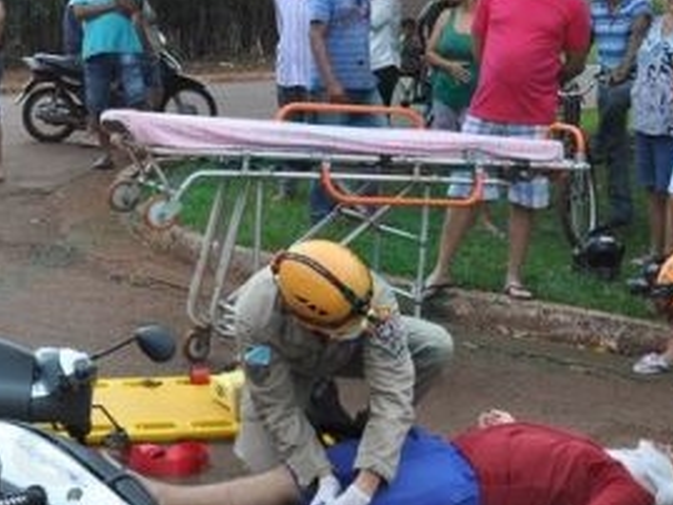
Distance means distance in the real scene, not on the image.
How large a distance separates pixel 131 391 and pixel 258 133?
121cm

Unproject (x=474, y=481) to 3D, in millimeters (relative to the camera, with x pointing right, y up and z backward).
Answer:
(462, -769, -5056)

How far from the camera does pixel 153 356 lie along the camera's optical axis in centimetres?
481

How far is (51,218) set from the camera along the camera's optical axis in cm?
1045

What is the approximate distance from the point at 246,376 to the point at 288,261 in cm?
53

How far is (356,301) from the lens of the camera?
4689mm

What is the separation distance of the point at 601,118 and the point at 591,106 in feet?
32.9

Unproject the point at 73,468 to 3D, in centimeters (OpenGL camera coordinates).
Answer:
(-75, -62, -423)

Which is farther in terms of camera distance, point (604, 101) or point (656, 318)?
point (604, 101)

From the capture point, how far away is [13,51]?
24354mm

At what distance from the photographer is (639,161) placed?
29.0 ft

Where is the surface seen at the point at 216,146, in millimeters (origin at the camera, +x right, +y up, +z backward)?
(-510, 448, -6411)

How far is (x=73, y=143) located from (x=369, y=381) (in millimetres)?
9387

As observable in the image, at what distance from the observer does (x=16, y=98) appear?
1949cm

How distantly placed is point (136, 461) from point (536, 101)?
3584 mm

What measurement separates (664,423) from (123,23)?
6.10 m

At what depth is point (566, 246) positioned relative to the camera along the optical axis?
9.67 metres

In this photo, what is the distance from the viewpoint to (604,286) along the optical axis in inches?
333

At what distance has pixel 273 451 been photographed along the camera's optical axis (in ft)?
16.9
